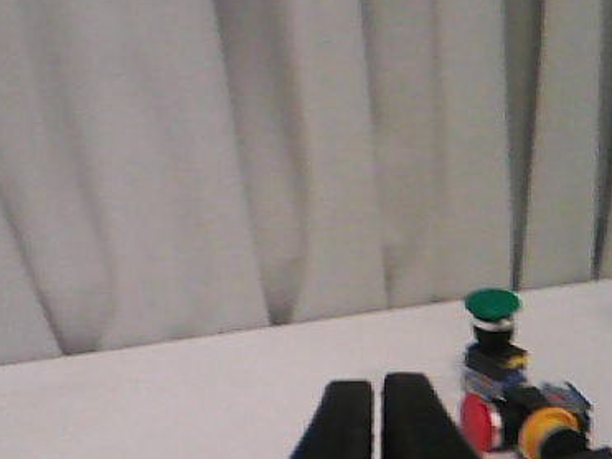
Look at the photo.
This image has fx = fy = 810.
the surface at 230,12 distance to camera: 62.1 cm
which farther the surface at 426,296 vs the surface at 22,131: the surface at 426,296
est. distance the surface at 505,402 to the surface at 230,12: 34.9 cm
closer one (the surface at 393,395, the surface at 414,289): the surface at 393,395
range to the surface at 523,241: 70.3 cm
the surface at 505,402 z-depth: 49.2 cm
